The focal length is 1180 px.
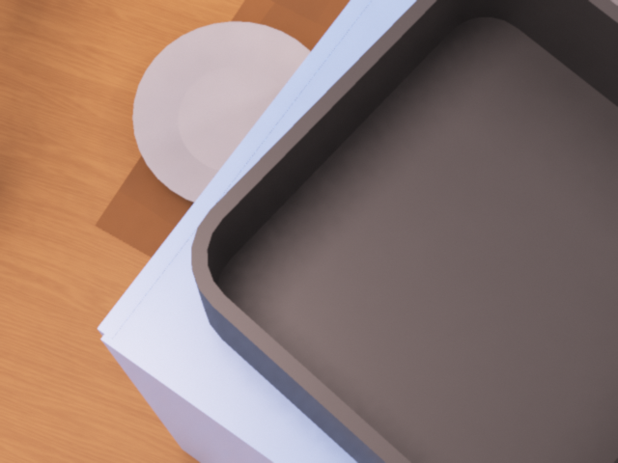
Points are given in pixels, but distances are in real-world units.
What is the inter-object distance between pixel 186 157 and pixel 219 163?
3.4cm

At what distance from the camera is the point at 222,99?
47.82 inches

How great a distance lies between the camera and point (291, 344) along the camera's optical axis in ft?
2.106

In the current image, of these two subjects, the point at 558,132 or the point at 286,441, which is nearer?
the point at 286,441

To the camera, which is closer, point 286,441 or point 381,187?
point 286,441

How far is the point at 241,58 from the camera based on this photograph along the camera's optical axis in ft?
4.021

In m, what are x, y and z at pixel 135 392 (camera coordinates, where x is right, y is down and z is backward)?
(-0.166, 0.154, -1.128)

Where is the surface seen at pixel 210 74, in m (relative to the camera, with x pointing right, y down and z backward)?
(-0.102, -0.163, -1.223)

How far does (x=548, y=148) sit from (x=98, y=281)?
60.1 centimetres

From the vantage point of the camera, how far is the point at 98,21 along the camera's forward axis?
1.245 m

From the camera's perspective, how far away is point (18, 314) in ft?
3.771

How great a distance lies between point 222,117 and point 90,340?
26.3cm

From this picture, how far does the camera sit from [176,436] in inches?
39.03

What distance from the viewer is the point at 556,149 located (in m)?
0.678

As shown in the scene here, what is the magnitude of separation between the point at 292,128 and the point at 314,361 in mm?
129

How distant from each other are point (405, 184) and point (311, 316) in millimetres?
94

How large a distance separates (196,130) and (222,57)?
0.084 metres

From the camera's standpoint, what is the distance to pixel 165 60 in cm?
121.4

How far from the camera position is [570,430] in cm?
63.0

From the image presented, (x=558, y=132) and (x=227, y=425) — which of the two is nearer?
(x=227, y=425)

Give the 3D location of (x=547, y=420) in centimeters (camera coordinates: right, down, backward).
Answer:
(12.7, 10.1, -63.1)
